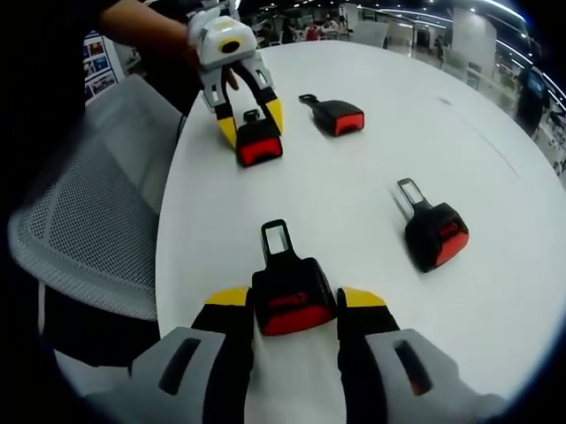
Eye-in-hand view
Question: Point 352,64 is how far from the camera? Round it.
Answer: 51 cm

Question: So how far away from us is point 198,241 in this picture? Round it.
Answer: 17 cm

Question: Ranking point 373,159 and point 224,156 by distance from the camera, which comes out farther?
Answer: Point 224,156

